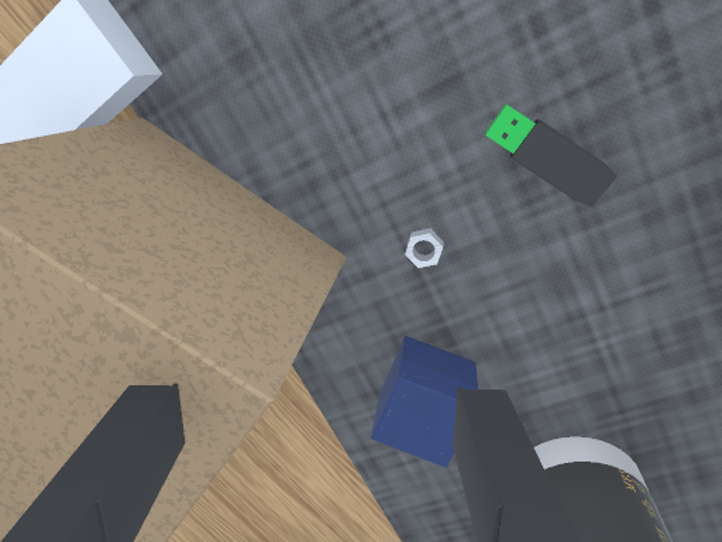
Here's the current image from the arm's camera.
**Question:** What's the straight distance from the box at [141, 304] over to the spot at [570, 426], in centimetres? A rough figure will do. Just the number.
**Answer:** 19

**Question:** How far from the camera would you say the box at [141, 304] is, in centimetres? A rough figure will do. Just the number.
**Answer:** 12

**Question:** Is the spot at [537, 126] nearer to the camera than the nut at [423, 259], or the other way round?
**Answer:** spot at [537, 126]

**Question:** The block at [422, 401] — depth, in centimetres? A rough figure will do. Just the number.
**Answer:** 19

**Question:** How far does the camera sit from the plug at [552, 155], in centimetres? A rough figure will do. Just the number.
**Answer:** 17

